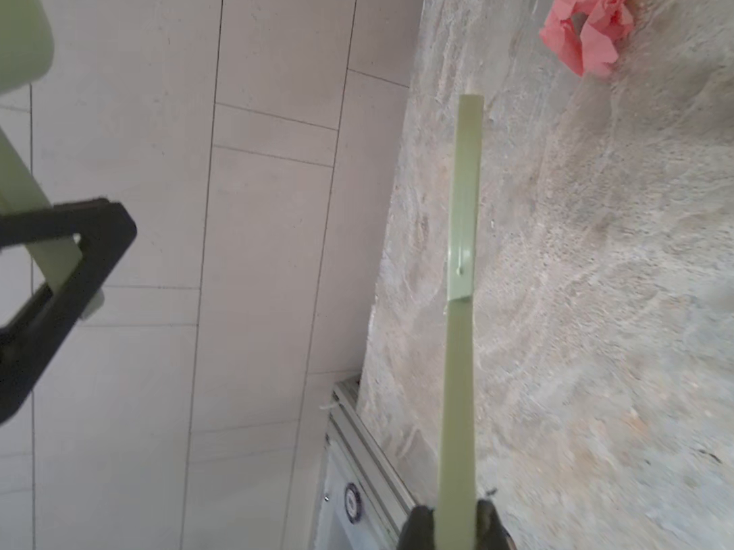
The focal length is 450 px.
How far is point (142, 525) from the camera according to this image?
569mm

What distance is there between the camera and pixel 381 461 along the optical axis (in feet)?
1.569

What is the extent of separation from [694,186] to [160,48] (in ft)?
1.480

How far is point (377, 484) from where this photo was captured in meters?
0.484

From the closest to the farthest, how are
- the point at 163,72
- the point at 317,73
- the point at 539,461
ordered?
the point at 539,461, the point at 163,72, the point at 317,73

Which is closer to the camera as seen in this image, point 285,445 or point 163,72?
point 163,72

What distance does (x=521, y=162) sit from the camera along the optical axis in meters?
0.307

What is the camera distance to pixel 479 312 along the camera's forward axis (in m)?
0.343

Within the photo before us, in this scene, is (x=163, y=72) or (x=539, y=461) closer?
(x=539, y=461)

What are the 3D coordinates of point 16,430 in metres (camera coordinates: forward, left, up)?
(0.493, 0.324, -0.137)

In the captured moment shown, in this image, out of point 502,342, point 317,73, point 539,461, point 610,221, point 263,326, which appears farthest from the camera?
point 263,326

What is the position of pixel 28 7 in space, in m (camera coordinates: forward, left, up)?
(0.175, 0.111, 0.085)

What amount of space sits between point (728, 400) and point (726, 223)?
0.075 metres

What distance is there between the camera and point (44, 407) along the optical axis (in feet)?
1.640

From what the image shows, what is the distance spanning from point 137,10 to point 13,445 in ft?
1.300

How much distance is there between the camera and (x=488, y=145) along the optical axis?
13.42 inches

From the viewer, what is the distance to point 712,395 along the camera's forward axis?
186 mm

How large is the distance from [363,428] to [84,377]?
28.2 cm

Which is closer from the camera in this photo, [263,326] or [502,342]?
[502,342]

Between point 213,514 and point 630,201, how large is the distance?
1.913 feet

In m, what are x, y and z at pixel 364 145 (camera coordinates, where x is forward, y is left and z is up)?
(0.530, -0.001, 0.138)

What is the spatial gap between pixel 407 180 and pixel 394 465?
0.267 m

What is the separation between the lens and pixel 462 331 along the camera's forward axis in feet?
0.359
